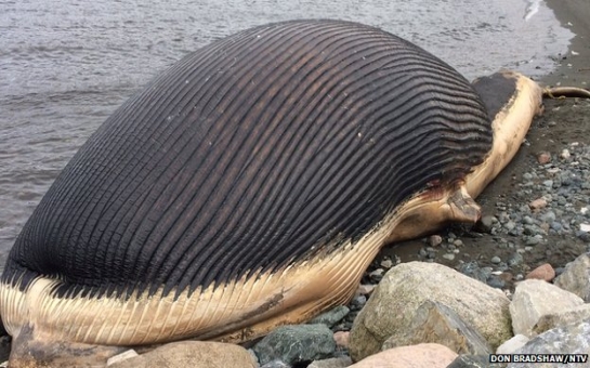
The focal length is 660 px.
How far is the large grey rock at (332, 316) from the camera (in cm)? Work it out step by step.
Edge pixels: (312, 323), (347, 306)
Real size ≈ 26.6 cm
Apparent size = sqrt((347 - 312)^2 + (323 - 306)^2) = 39 px
Depth = focal length * real size / apparent size = 660 * 26.6 / 39 = 450.2 cm
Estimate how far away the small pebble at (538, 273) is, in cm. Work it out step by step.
Edge pixels: (526, 274), (554, 277)
Real size ≈ 20.4 cm
Apparent size = sqrt((554 - 526)^2 + (277 - 274)^2) = 28 px
Depth = focal length * real size / apparent size = 660 * 20.4 / 28 = 480.9 cm
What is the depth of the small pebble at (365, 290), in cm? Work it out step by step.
Edge pixels: (355, 292), (376, 285)
Real size ≈ 16.4 cm
Apparent size = sqrt((376 - 355)^2 + (292 - 285)^2) = 22 px
Depth = focal length * real size / apparent size = 660 * 16.4 / 22 = 492.0 cm
